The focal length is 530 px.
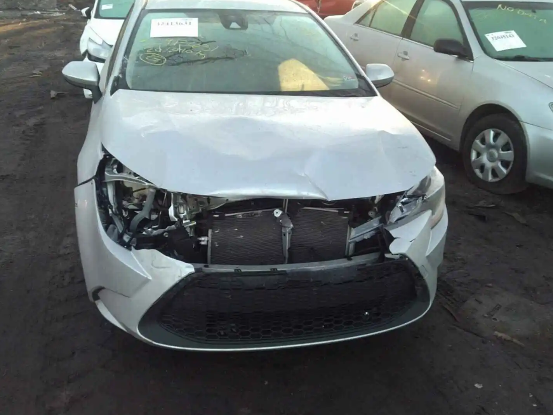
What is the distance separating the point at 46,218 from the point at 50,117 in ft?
9.55

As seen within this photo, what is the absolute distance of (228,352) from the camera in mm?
2497

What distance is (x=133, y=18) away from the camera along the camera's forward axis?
13.4 feet

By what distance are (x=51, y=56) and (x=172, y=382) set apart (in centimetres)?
946

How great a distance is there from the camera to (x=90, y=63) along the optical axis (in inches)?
160

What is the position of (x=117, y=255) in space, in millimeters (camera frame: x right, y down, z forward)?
(-727, 222, 2416)

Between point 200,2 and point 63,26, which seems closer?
point 200,2

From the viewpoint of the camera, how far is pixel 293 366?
2.82m

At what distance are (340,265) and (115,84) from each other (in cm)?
192

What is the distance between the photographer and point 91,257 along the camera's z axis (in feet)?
8.40

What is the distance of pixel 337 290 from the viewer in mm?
2470

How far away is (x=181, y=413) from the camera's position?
8.12 ft

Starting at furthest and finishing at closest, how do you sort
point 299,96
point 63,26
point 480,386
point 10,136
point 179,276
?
point 63,26
point 10,136
point 299,96
point 480,386
point 179,276

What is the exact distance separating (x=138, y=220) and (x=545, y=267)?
2.93m

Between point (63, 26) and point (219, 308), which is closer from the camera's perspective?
point (219, 308)

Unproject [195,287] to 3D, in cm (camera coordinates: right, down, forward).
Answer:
(-36, 35, 234)

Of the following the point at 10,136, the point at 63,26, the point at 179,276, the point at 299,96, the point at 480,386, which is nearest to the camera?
the point at 179,276

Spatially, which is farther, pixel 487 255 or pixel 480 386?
pixel 487 255

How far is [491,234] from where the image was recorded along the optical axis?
14.1 feet

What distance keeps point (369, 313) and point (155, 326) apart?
103 cm

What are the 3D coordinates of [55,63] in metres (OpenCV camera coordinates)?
(-4.06, -2.64, 9.70)

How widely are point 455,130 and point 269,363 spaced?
3.37 m

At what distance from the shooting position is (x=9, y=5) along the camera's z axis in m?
20.5
